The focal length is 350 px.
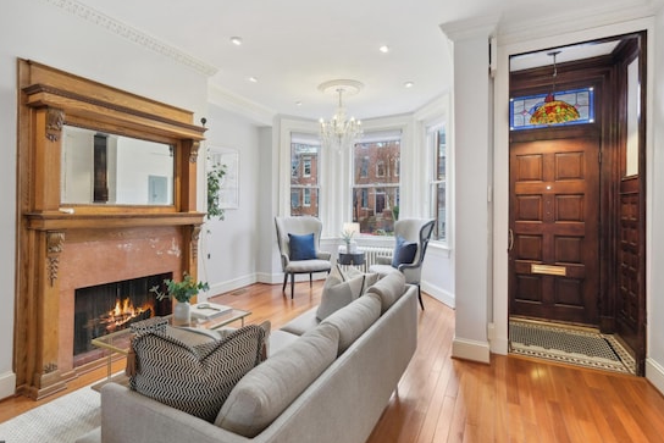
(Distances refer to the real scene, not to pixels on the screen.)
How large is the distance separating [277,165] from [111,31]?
326 cm

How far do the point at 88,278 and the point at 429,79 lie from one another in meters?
4.15

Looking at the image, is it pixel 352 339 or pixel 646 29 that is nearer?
pixel 352 339

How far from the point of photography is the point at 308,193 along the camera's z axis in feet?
20.7

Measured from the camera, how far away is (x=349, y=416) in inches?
61.6

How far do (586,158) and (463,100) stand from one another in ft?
5.99

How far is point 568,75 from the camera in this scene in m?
3.88

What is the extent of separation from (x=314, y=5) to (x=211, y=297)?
153 inches

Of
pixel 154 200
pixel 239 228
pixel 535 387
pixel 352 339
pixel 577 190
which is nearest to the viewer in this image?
pixel 352 339

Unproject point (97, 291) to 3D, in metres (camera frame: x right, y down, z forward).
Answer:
(-1.99, 0.59, 2.87)

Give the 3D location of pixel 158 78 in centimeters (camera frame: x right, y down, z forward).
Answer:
(-169, -139, 326)

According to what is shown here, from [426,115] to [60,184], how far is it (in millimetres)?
4699

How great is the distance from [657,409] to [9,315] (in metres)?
4.36

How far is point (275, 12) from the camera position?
276cm

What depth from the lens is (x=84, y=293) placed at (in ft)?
9.10

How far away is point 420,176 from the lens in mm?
5662

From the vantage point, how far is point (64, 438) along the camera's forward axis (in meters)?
1.97

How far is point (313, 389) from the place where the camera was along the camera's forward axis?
1.30 meters

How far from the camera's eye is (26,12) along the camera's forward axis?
229 cm

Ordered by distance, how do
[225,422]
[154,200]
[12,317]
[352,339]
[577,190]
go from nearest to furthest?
[225,422] < [352,339] < [12,317] < [154,200] < [577,190]

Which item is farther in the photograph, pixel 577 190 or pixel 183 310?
pixel 577 190

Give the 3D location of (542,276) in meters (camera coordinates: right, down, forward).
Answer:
(2.40, 0.62, 4.22)
